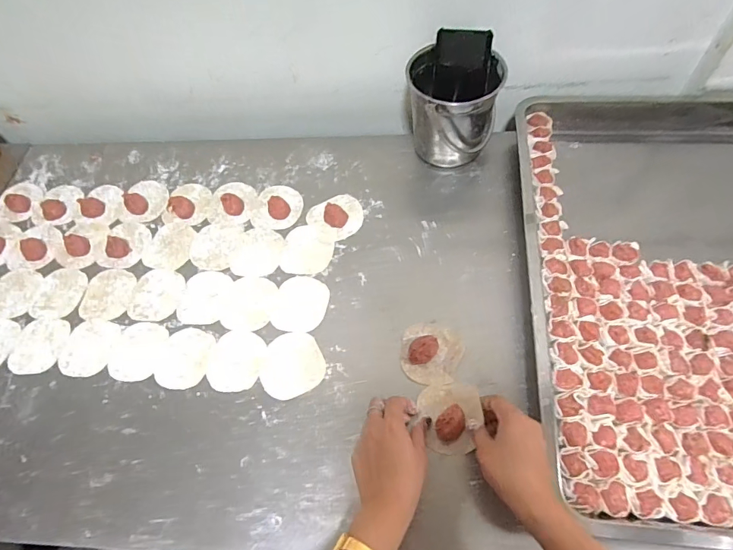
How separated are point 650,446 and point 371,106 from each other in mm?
615

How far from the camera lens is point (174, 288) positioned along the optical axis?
621 mm

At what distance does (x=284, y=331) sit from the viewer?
57.3cm

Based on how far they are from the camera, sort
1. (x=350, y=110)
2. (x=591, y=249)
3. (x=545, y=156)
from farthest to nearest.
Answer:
(x=350, y=110), (x=545, y=156), (x=591, y=249)

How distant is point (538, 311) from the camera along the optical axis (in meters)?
0.509

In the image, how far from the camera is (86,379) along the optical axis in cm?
56.3

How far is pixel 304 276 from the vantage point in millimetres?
611

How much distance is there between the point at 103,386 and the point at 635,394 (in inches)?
24.77

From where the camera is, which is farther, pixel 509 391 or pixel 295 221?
pixel 295 221

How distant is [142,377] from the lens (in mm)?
558

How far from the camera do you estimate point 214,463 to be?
0.503 m

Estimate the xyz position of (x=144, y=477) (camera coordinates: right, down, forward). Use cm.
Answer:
(-25.5, 23.2, 50.1)

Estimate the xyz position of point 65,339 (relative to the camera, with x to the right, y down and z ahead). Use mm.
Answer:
(-408, 87, 592)

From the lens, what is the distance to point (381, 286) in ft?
1.947

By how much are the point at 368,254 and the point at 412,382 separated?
0.193 meters

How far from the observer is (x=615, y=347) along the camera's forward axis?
49.6cm

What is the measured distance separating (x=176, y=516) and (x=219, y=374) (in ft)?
0.519

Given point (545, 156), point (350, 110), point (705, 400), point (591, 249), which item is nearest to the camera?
point (705, 400)

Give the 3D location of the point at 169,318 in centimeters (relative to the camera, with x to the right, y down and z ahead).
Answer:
(-27.1, 6.0, 59.9)

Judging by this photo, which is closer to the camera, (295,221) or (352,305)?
(352,305)

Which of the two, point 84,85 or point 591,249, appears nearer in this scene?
point 591,249

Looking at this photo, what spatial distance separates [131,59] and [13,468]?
66.9 cm

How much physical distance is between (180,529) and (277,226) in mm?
400
